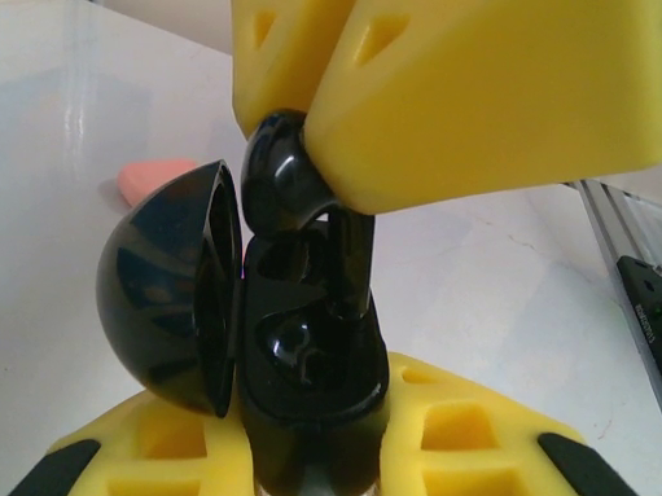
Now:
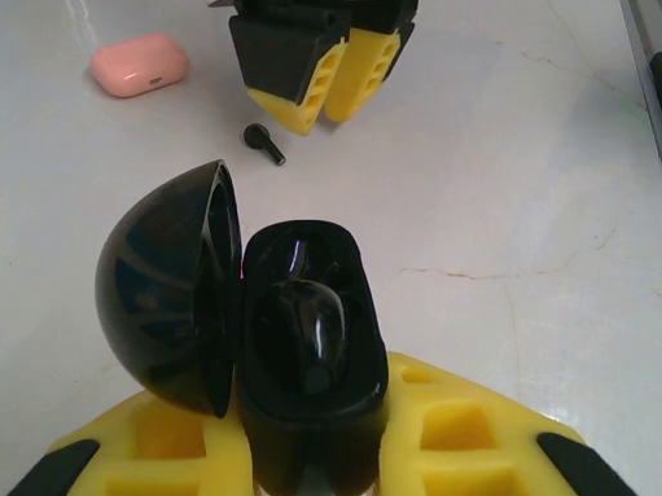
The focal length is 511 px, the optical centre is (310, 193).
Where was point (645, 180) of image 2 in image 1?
[630, 374]
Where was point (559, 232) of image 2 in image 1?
[559, 415]
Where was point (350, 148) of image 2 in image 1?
hidden
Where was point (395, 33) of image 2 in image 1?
hidden
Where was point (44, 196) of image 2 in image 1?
[47, 297]
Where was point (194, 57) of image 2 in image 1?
hidden
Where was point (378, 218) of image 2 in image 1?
hidden
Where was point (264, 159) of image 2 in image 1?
hidden
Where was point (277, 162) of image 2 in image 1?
hidden
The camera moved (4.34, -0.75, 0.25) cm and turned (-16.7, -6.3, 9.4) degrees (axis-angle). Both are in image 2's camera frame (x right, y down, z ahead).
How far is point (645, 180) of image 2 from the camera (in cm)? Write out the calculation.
In image 1: (630, 374)
Lens distortion: small
Corrected for the turn = (630, 374) rotated by (16.7, 6.3, -9.4) degrees = (712, 166)
Disparity in x = 712 - 645 = 67 px
Pixels from centre = 712 - 310 = 402 px
Depth = (focal length × move right - pixels from centre × move ahead) / disparity = (511 × 4.34 - 402 × 0.25) / 67 = (2217.74 - 100.5) / 67 = 2117.24 / 67 = 31.6 cm
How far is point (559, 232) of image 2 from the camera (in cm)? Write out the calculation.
In image 1: (559, 415)
Lens distortion: small
Corrected for the turn = (559, 415) rotated by (16.7, 6.3, -9.4) degrees = (634, 216)
Disparity in x = 634 - 559 = 75 px
Pixels from centre = 634 - 310 = 324 px
Depth = (focal length × move right - pixels from centre × move ahead) / disparity = (511 × 4.34 - 324 × 0.25) / 75 = (2217.74 - 81) / 75 = 2136.74 / 75 = 28.5 cm
